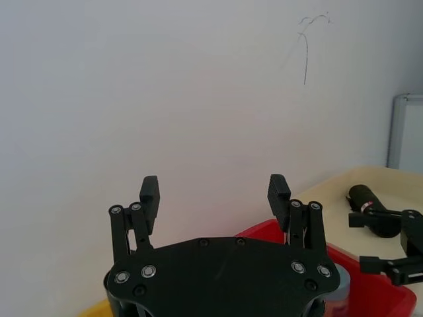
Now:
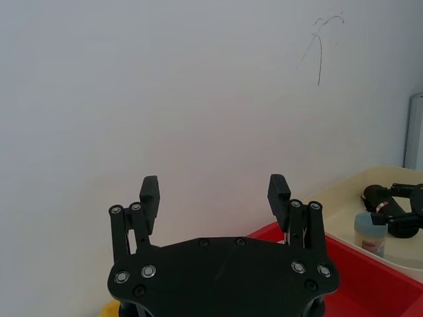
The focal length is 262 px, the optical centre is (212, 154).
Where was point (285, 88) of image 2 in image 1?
[271, 88]
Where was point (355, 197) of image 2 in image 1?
[340, 196]
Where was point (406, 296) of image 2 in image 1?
[389, 296]
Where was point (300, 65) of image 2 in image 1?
[286, 64]
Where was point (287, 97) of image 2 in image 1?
[273, 96]
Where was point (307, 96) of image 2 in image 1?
[293, 95]
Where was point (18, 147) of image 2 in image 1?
out of view
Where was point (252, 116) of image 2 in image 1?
[237, 116]
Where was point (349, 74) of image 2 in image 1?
[334, 74]
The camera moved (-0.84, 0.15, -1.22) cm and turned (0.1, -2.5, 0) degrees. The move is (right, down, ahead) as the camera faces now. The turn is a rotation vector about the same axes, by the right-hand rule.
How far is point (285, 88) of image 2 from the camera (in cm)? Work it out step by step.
Same point in image 1: (271, 88)
Lens distortion: small
Corrected for the turn = (271, 88) rotated by (-0.1, 2.5, 0) degrees = (283, 88)
Disparity in x = 283 - 285 = -2 px, too small to triangulate
Estimated depth ~ 51.6 cm
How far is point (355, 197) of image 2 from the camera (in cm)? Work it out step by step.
Same point in image 1: (340, 196)
Lens distortion: small
Corrected for the turn = (340, 196) rotated by (-0.1, 2.5, 0) degrees = (355, 197)
Disparity in x = 355 - 355 = 0 px, too small to triangulate
Estimated depth ~ 69.0 cm
